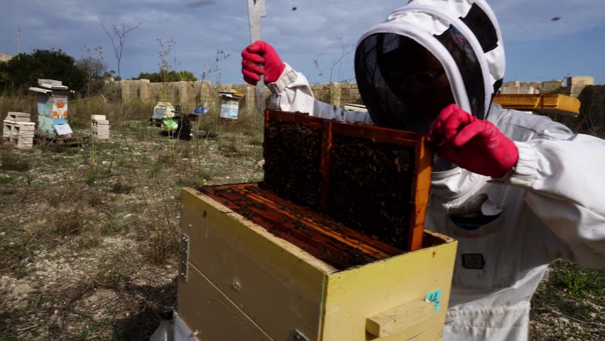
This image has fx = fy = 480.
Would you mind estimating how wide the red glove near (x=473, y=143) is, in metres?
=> around 0.109 m
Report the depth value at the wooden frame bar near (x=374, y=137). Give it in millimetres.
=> around 1115 mm
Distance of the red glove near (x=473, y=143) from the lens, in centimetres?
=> around 99.9 cm
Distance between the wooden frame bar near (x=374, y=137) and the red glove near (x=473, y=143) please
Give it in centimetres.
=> around 22.2 cm
